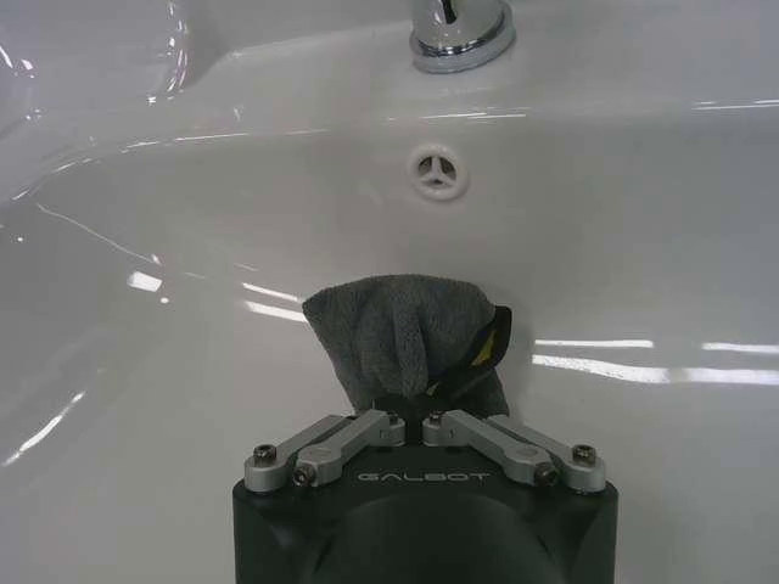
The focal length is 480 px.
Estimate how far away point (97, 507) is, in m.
0.273
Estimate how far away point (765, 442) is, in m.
0.181
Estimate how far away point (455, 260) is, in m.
0.239
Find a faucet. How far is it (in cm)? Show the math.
Position in the image: (461, 26)
Opposite edges: (409, 37), (515, 37)
Apparent size = 515 - 409 = 106 px
True size ≈ 5.0 cm
Depth = focal length * true size / apparent size = 480 * 5.0 / 106 = 22.6 cm
